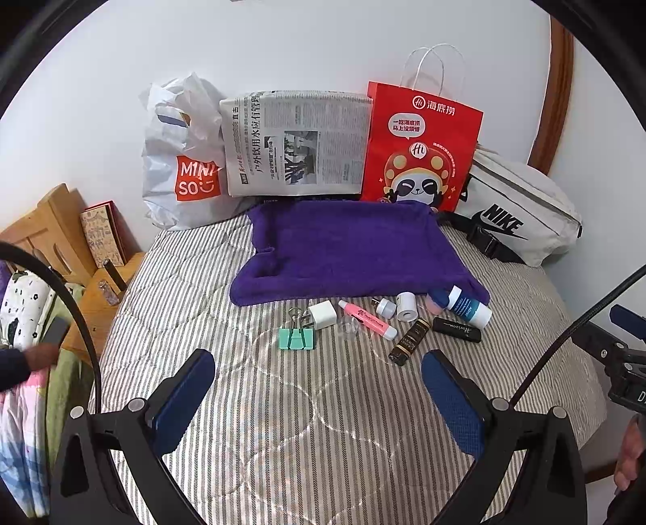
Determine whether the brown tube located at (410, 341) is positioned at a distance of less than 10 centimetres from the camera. No.
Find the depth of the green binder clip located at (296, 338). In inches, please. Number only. 11.6
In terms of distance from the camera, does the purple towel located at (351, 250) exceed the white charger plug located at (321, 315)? Yes.
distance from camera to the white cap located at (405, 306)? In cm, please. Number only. 31.5
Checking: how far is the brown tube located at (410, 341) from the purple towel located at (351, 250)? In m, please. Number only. 0.188
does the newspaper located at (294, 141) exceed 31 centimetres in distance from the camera Yes.
